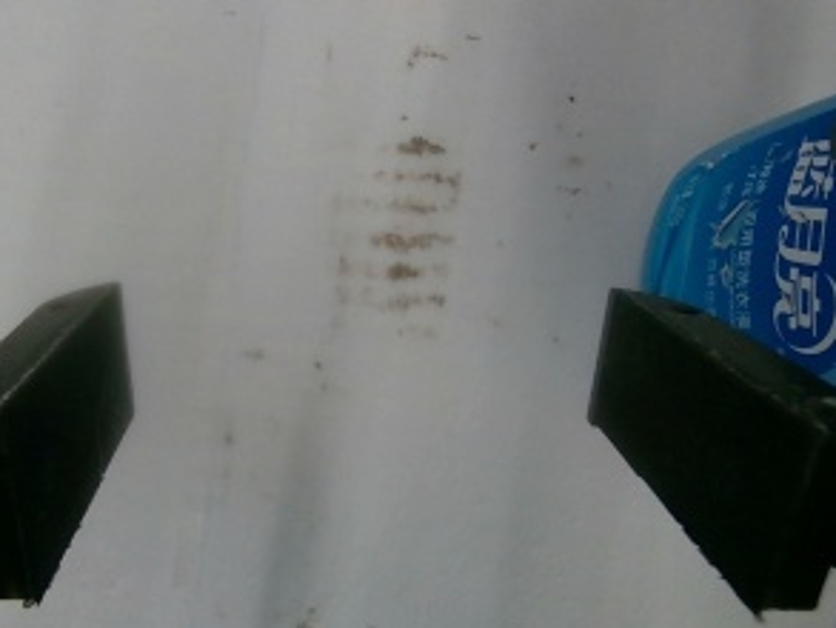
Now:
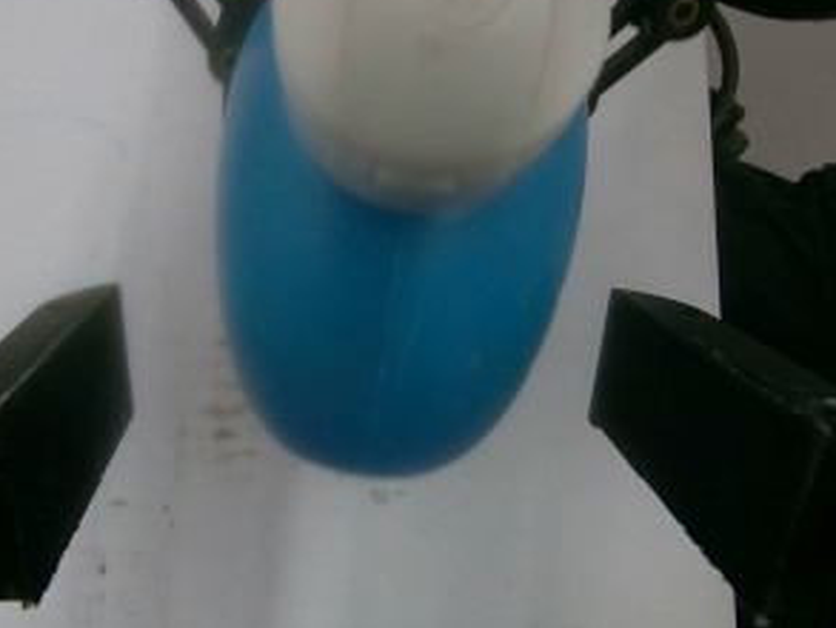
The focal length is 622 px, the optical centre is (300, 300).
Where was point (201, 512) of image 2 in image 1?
[365, 373]
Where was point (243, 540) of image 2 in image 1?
[421, 414]
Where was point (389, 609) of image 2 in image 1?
[609, 515]
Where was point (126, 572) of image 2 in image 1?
[261, 443]
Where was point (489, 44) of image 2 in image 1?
out of view
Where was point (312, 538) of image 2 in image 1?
[513, 417]
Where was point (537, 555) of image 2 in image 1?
hidden
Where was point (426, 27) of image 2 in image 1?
moved
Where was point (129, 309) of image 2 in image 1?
[277, 94]
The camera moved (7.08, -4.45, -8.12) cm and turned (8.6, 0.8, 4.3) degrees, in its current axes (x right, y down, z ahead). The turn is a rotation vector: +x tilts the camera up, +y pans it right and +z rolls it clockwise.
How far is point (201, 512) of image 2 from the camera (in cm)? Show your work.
In image 1: (365, 373)
Lens distortion: small
With the camera's turn undone = (365, 373) rotated by (-8.6, -0.8, -4.3) degrees = (367, 465)
Shift in x = 367 − 201 = 166 px
Pixels from centre = 367 − 300 = 67 px
Depth = (focal length × move right − pixels from centre × move ahead) ÷ shift = (622 × 7.08 − 67 × (-8.12)) ÷ 166 = (4403.76 − (-544.04)) ÷ 166 = 4947.8 ÷ 166 = 29.8 cm
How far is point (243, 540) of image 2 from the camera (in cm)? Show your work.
In image 1: (421, 414)
Lens distortion: small
With the camera's turn undone = (421, 414) rotated by (-8.6, -0.8, -4.3) degrees = (429, 504)
Shift in x = 429 − 243 = 186 px
Pixels from centre = 429 − 300 = 129 px
Depth = (focal length × move right − pixels from centre × move ahead) ÷ shift = (622 × 7.08 − 129 × (-8.12)) ÷ 186 = (4403.76 − (-1047.48)) ÷ 186 = 5451.24 ÷ 186 = 29.3 cm
